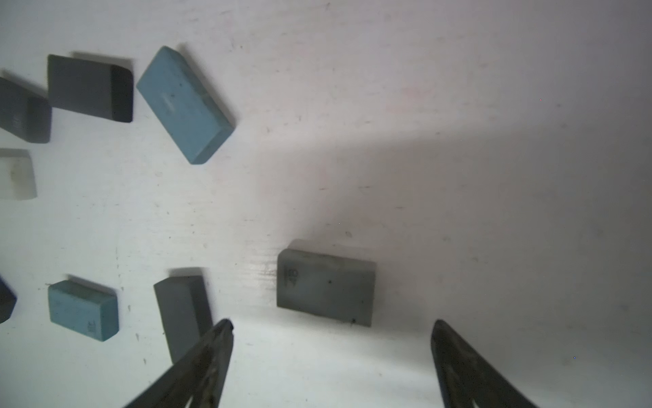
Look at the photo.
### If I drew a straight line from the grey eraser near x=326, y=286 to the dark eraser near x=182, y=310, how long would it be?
8cm

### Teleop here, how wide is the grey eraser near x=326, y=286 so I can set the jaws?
3cm

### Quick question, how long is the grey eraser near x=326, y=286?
4cm

